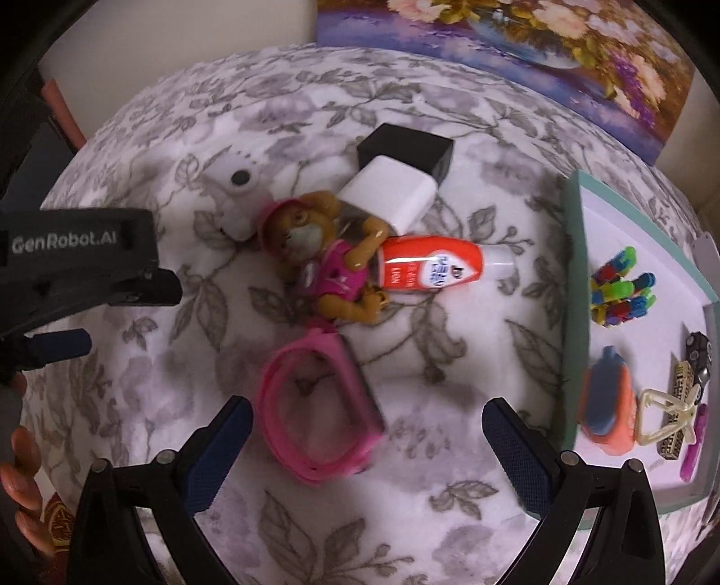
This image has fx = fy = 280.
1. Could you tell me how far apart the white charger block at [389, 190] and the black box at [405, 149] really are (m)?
Looks like 0.037m.
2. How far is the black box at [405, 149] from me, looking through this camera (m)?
I'd estimate 0.140m.
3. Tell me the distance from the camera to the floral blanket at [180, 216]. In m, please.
It's about 0.161m away.
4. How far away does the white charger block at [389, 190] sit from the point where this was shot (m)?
It's roughly 0.130m from the lens.
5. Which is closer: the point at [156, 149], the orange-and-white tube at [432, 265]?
The orange-and-white tube at [432, 265], it seems.
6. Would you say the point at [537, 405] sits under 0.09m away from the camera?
Nope
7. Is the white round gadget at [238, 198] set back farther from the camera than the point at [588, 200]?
Nope
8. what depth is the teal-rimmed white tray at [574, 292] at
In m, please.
0.124m.
